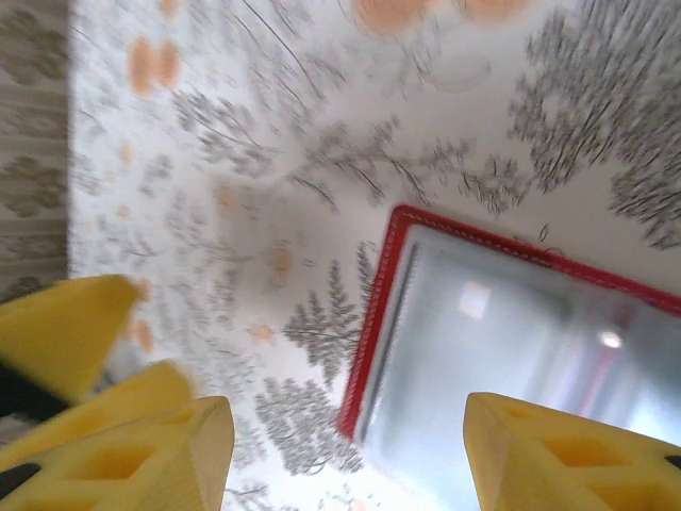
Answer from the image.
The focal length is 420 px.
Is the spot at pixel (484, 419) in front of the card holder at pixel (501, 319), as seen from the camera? Yes.
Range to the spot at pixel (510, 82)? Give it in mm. 128 millimetres.
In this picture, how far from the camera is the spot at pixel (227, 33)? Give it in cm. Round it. 22 centimetres.
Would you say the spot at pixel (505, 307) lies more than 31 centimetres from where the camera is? No.
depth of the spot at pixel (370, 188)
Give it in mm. 168 millimetres.
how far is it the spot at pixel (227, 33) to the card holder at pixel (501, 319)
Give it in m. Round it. 0.20 metres.
